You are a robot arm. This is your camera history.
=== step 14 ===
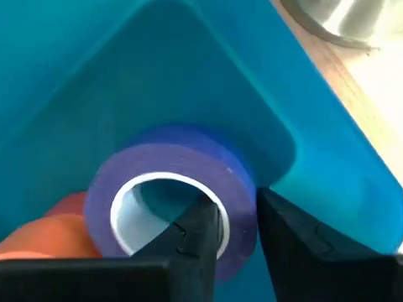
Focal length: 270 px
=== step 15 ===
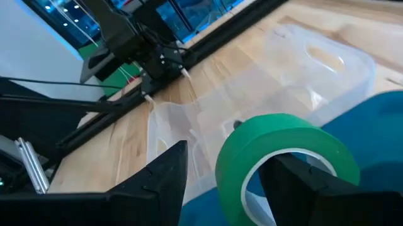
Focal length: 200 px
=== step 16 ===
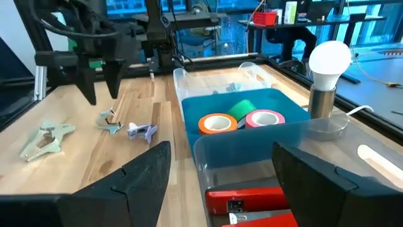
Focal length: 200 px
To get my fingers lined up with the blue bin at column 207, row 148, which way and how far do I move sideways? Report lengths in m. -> Best guess: 0.008m left.
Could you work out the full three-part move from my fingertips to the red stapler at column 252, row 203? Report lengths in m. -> 0.038m right, 0.106m down and 0.069m forward, gripper frame.
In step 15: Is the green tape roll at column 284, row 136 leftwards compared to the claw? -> no
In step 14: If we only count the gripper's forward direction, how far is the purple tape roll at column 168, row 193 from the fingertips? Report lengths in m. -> 0.021m.
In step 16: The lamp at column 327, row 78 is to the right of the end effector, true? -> yes
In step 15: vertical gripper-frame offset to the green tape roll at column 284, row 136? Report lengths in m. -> Nudge it 0.019m up.
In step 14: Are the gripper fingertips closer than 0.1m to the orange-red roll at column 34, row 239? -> yes
